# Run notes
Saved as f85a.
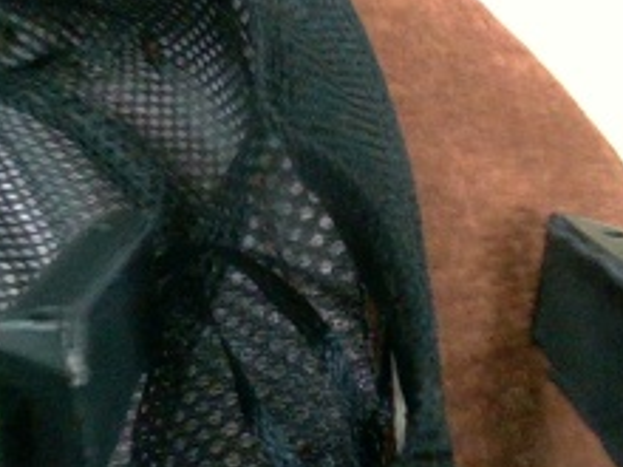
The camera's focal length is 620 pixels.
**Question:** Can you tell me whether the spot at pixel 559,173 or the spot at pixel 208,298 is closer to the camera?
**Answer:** spot at pixel 208,298

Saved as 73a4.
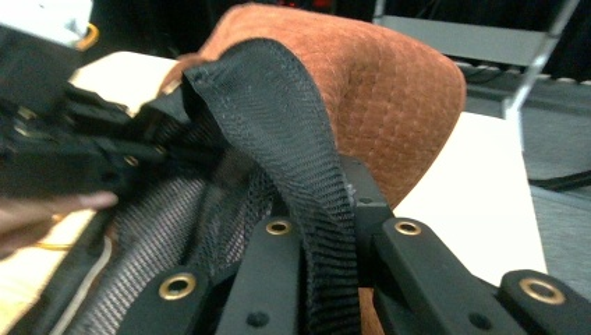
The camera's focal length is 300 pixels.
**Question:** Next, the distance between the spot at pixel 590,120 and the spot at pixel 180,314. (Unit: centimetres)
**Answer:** 209.7

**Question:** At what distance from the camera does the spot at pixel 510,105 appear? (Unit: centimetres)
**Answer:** 151.9

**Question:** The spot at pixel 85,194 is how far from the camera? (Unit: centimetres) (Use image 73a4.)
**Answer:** 15.0

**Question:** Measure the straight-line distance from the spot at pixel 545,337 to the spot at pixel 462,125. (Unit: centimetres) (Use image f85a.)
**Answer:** 3.9

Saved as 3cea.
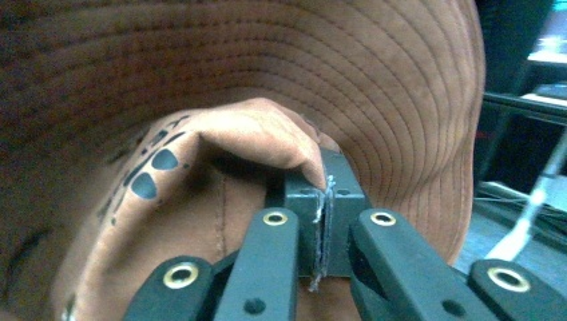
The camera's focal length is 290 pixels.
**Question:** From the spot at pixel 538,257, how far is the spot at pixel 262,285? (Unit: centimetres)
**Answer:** 181.1

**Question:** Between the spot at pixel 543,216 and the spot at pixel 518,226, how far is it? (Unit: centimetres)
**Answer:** 35.6

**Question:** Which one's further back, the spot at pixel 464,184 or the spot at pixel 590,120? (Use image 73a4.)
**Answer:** spot at pixel 590,120

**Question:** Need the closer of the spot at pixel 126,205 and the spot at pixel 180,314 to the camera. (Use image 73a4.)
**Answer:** spot at pixel 180,314

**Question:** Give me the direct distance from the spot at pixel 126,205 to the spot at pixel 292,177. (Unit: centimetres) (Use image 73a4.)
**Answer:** 11.8

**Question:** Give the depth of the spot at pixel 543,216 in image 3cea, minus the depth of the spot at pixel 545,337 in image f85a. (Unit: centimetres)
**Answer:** 151.6

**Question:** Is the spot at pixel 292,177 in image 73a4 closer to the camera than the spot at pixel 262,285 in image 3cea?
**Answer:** no

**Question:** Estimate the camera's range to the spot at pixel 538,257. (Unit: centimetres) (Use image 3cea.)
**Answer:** 134.7

